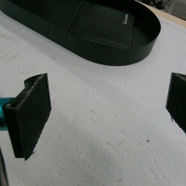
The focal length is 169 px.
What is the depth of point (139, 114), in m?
0.19
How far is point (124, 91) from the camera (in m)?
0.21
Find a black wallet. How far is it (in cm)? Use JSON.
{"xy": [104, 26], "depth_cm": 27.2}
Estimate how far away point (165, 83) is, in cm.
22.5
